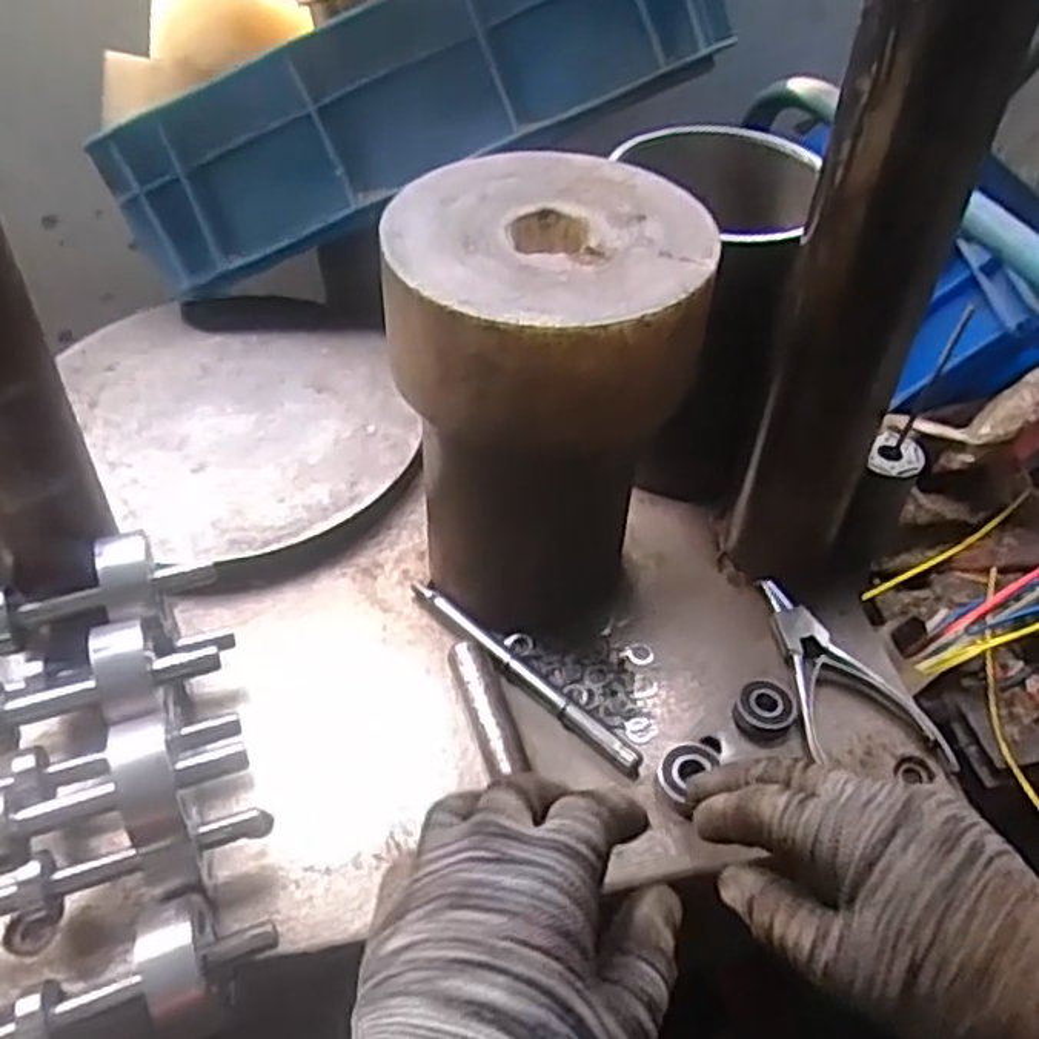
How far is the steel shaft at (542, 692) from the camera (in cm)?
52.0
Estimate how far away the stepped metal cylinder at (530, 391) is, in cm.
50.3
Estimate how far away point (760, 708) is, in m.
0.502
